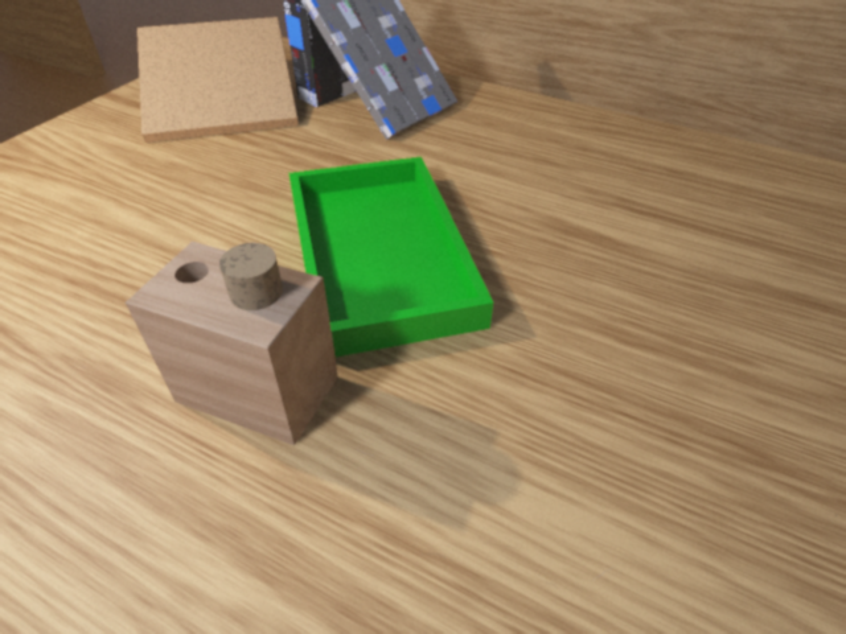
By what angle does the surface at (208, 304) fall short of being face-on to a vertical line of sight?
~0°
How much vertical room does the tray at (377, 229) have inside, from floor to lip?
~1.7 cm
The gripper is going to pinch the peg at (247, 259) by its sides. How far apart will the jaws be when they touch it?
~2.5 cm
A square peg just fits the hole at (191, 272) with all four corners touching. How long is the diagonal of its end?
~1.7 cm
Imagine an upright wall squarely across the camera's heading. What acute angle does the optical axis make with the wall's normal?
~45°
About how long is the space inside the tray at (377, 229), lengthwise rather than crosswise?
~16.5 cm
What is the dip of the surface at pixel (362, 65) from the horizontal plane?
~44°
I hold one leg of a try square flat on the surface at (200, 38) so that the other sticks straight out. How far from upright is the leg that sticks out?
~18°
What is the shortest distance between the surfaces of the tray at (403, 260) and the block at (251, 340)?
~0.8 cm
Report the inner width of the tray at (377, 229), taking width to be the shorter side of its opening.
~9.5 cm
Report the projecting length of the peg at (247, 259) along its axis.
~2.0 cm
